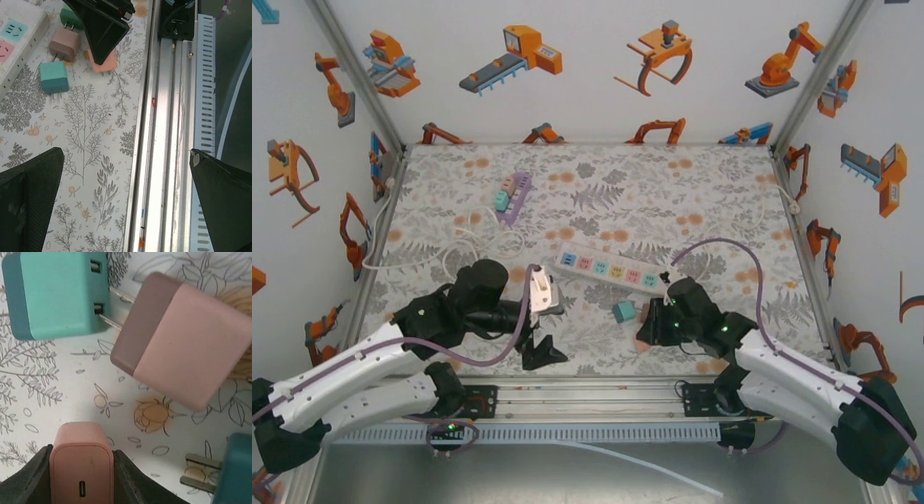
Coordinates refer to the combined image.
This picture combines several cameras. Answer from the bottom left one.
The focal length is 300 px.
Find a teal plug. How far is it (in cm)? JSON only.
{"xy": [58, 289], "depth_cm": 13.1}
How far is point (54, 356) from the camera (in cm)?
17.5
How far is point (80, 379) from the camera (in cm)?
17.1
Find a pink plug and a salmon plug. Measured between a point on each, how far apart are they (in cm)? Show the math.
Pink plug: at (183, 346), depth ≈ 11.2 cm
Salmon plug: at (83, 495), depth ≈ 12.8 cm
Gap in the image plane ≈ 7.1 cm
Depth gap = 12.8 - 11.2 = 1.6 cm
Total distance = √(gap in the image plane² + depth gap²) = √(7.1² + 1.6²) = 7.3 cm
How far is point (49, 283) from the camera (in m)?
0.132
